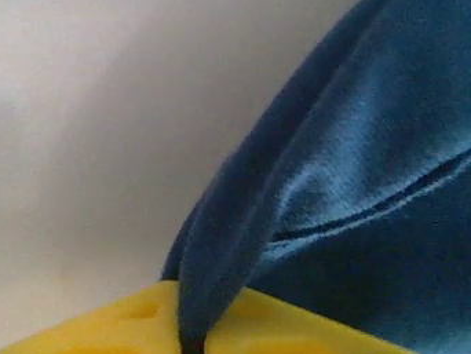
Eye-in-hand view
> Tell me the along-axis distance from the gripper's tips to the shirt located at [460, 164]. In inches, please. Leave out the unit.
2.3
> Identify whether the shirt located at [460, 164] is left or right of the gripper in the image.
right
